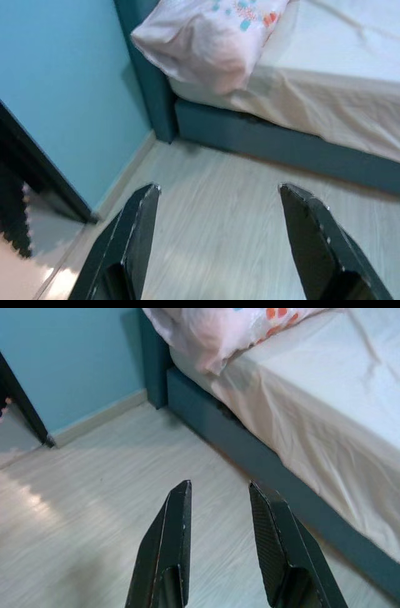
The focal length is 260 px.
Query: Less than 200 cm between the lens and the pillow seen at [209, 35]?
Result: Yes
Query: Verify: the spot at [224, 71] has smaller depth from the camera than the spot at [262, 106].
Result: Yes
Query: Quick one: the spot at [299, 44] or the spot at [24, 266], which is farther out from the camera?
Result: The spot at [24, 266]
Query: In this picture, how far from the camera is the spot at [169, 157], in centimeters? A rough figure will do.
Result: Around 109 cm
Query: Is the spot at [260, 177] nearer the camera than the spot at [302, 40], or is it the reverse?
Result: The spot at [302, 40]
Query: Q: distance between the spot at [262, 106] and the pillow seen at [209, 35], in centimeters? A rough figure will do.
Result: Around 27 cm
